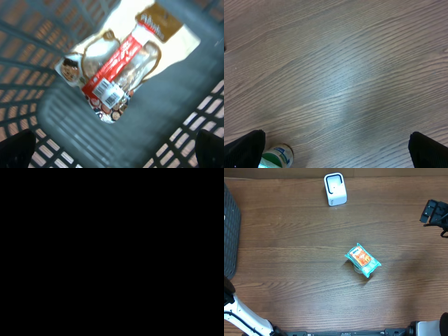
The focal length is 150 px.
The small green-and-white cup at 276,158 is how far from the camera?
That's 324 millimeters.
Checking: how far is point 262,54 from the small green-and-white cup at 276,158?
261 millimeters
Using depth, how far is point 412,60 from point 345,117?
212 millimeters
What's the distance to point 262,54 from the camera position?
The depth is 407 millimeters.
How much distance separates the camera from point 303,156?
Approximately 385 millimeters.
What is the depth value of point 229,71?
Somewhere near 419 millimeters.
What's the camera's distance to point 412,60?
The depth is 356 millimeters.
